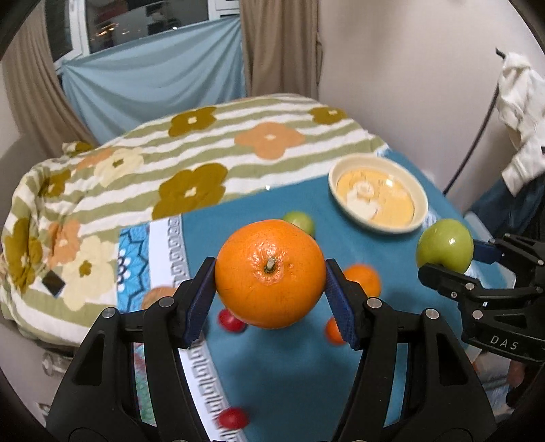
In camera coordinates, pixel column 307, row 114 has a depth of 1022 millimeters.
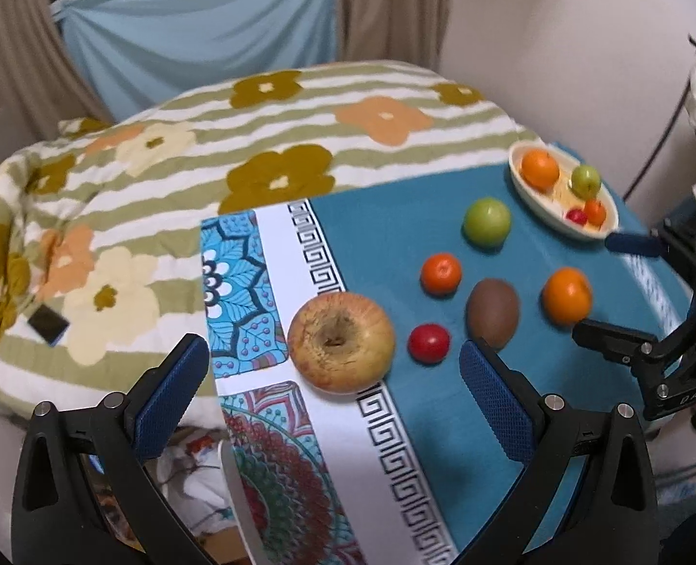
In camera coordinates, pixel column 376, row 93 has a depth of 858 millimeters.
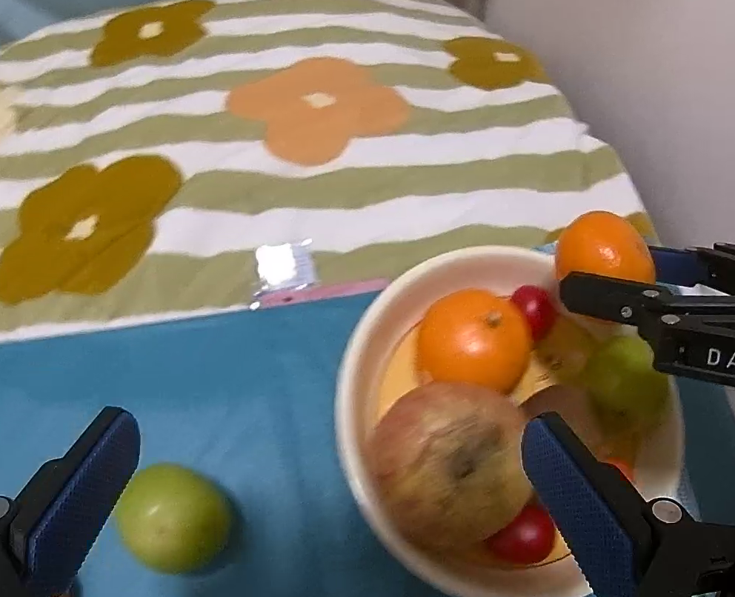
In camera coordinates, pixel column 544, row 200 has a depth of 599 millimeters.
